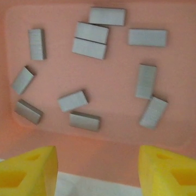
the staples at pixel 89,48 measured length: 2.6 cm
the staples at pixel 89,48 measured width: 1.2 cm
